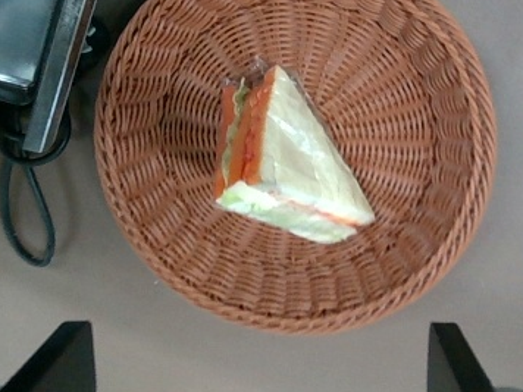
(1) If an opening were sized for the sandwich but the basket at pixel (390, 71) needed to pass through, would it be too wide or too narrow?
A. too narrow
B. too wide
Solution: A. too narrow
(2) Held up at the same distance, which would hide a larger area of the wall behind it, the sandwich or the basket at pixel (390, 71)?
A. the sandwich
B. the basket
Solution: B. the basket
